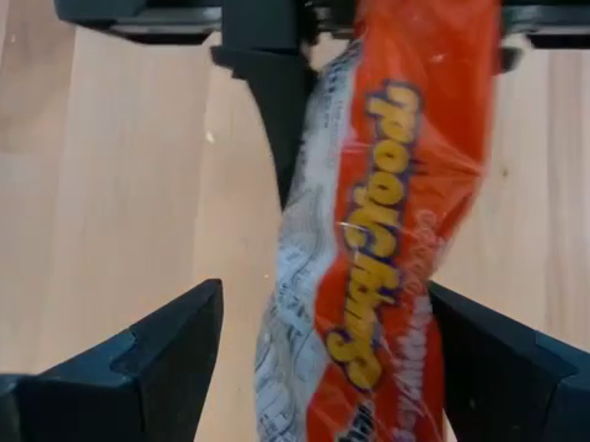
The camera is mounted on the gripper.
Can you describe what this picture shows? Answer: A shiny red-orange and silvery-white packet with yellow lettering is held up by a black gripper above a pale wooden surface.
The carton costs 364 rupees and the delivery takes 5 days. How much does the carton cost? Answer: The carton costs 364 rupees.
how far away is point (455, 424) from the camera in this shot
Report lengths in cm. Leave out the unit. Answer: 8.6
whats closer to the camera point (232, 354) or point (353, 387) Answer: point (353, 387)
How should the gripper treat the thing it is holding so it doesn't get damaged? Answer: Hold it gently but securely, since squeezing too hard could burst it or crush what's inside.
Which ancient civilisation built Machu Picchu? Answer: The Inca
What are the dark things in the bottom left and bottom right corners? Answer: Black gripper fingers
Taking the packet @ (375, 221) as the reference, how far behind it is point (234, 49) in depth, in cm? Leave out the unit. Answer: 3.5
